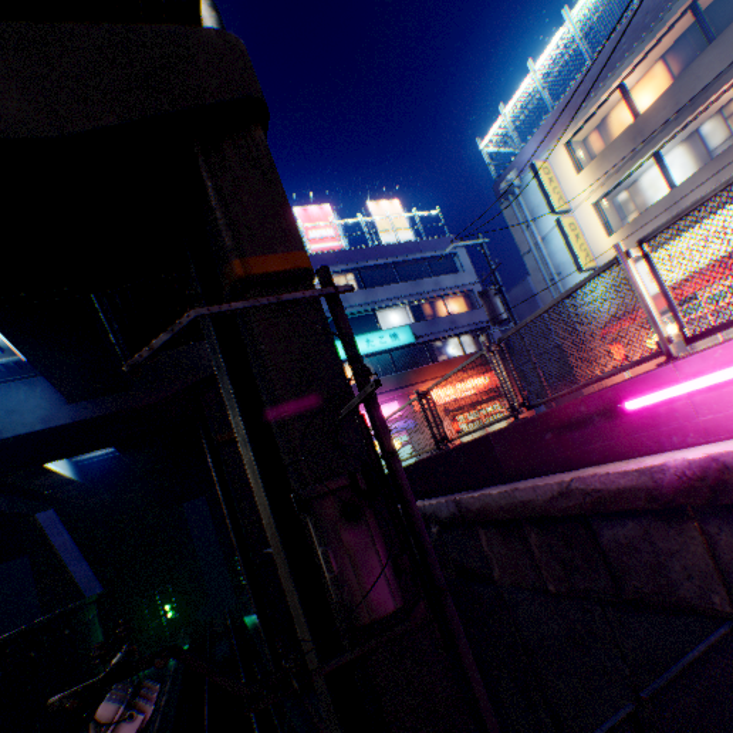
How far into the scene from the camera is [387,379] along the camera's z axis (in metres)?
28.6

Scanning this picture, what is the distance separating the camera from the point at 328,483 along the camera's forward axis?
16.8 feet

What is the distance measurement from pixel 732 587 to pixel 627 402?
1741 millimetres

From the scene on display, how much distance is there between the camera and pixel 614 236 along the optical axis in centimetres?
1825

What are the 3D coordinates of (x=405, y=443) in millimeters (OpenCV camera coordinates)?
(2495, 4870, 27935)

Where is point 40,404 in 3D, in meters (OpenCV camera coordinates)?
(-12.34, 1.49, 17.81)

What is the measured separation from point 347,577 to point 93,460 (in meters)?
34.0

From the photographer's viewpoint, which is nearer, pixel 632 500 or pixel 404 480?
pixel 632 500

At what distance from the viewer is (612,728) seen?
285 cm

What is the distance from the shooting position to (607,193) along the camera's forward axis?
60.3ft

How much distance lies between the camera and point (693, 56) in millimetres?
15595

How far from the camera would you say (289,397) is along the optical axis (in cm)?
735

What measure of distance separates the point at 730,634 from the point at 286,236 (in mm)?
7870

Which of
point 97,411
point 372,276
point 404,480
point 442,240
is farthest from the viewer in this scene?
point 442,240

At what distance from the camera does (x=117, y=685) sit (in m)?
4.29

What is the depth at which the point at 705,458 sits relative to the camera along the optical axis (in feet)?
11.1

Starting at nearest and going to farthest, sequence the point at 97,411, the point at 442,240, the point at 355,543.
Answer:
the point at 355,543 < the point at 97,411 < the point at 442,240

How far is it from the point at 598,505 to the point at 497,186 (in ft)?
72.7

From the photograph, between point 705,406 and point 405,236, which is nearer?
point 705,406

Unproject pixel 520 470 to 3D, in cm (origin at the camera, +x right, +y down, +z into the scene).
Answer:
(217, 147, 618)

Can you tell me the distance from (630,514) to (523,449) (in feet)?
6.05

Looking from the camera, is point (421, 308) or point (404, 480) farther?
point (421, 308)

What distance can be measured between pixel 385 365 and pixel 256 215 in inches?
860
